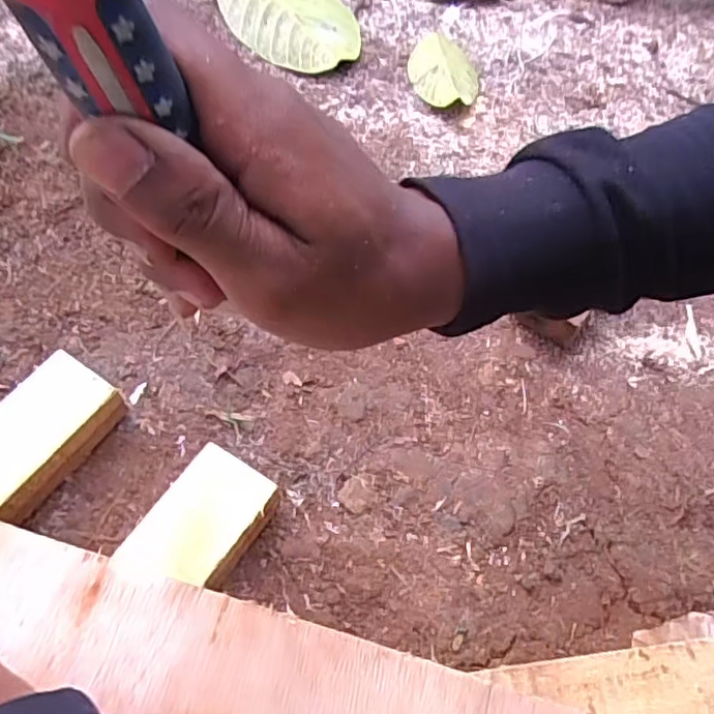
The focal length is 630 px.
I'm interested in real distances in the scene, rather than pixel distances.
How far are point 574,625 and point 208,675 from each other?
0.23m

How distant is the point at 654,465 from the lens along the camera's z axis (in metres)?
0.46

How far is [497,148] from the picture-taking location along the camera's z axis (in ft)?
2.02

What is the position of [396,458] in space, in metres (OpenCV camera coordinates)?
(0.030, 0.073, 0.461)

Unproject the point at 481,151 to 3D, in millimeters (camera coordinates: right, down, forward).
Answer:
(125, -206, 616)

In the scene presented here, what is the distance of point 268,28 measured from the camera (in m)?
0.69

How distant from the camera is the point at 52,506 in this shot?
44.8 cm

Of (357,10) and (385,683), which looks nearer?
(385,683)

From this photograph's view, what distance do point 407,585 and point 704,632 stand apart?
0.19m

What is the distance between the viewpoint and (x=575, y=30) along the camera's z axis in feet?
2.33

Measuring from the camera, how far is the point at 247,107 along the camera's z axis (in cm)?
16.0

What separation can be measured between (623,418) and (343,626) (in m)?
0.26

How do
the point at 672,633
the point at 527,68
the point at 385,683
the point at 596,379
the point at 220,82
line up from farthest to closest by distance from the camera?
the point at 527,68
the point at 596,379
the point at 672,633
the point at 385,683
the point at 220,82

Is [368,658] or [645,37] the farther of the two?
[645,37]

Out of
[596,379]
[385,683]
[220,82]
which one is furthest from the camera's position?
[596,379]

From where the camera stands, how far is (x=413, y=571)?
426 millimetres

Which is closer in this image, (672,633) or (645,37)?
(672,633)

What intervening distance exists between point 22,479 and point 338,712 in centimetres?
24.9

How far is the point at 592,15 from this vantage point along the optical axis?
73.1cm

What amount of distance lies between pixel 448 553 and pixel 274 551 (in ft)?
0.38

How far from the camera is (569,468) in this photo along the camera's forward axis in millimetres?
460

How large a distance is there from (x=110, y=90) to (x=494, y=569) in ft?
1.24

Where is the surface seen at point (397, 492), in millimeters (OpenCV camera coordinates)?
(30, 95, 448)
